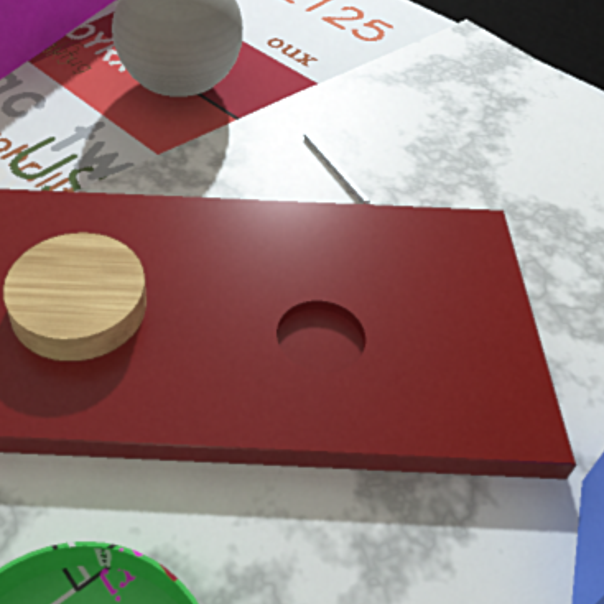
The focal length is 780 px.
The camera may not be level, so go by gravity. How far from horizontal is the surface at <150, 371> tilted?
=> about 0 deg
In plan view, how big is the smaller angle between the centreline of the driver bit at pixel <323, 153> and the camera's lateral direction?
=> about 60 deg
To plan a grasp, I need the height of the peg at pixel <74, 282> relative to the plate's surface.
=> about 1.2 centimetres
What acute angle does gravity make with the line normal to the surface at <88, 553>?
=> about 84 deg
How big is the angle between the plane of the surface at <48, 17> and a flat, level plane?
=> about 90 deg
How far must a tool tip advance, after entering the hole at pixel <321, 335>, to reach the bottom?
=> about 0.5 centimetres
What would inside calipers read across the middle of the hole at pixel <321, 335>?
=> about 3.0 centimetres
